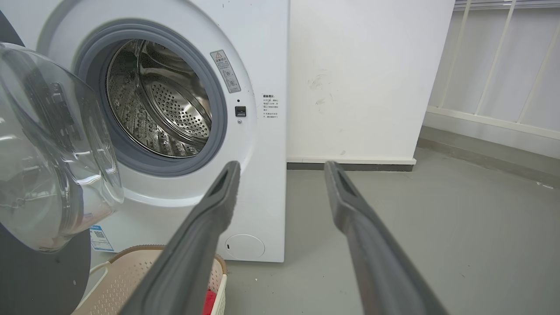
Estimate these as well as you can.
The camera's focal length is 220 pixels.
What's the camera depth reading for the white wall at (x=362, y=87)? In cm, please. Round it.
97 cm
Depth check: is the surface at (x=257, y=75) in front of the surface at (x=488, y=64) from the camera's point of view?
Yes
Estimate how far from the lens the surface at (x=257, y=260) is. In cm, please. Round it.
64 cm
